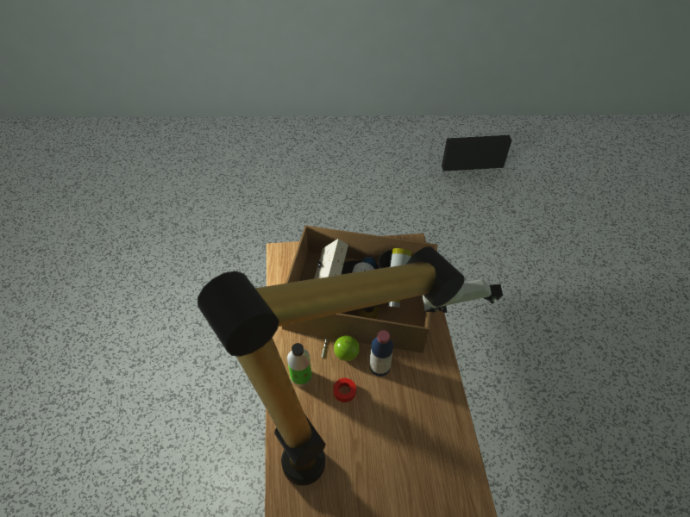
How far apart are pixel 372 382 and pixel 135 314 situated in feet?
5.369

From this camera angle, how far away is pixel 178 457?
213.3 centimetres

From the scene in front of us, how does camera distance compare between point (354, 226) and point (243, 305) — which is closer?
point (243, 305)

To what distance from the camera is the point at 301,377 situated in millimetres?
1330

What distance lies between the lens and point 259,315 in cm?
65.7

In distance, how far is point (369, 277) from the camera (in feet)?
2.744

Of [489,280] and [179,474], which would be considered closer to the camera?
[179,474]

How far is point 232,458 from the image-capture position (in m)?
2.132

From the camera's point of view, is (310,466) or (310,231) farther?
(310,231)

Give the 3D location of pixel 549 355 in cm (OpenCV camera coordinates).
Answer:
(95.8, 45.4, 244.8)

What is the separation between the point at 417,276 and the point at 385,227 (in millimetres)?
2089

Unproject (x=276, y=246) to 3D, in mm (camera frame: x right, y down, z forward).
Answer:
(-221, -38, 1686)

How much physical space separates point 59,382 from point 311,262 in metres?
1.476

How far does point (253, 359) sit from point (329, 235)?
87.3 cm

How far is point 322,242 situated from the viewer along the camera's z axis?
1620 mm

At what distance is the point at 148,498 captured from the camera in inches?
79.99

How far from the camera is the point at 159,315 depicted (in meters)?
2.583
